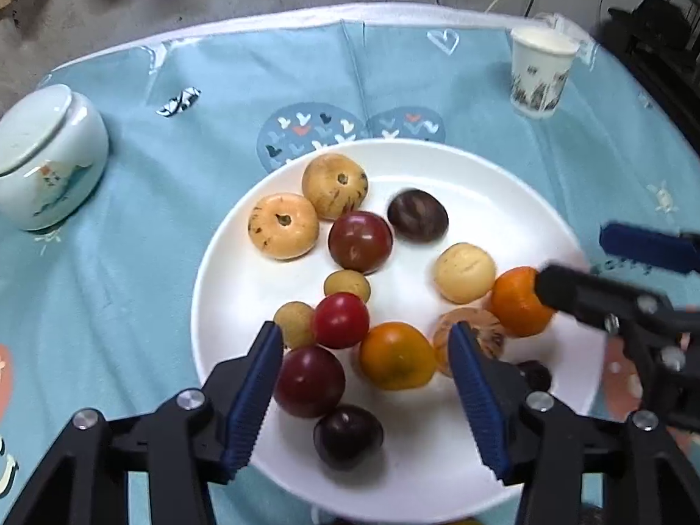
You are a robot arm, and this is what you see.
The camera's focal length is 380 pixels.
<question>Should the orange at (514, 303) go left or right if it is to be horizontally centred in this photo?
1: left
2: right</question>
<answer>1</answer>
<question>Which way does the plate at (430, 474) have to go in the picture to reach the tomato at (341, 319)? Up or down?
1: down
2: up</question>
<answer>2</answer>
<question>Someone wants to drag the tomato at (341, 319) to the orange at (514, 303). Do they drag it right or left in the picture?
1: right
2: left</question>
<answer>1</answer>
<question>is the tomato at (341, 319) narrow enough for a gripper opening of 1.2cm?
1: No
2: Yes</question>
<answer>1</answer>
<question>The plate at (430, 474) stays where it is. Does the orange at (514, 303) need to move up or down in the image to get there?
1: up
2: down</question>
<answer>2</answer>
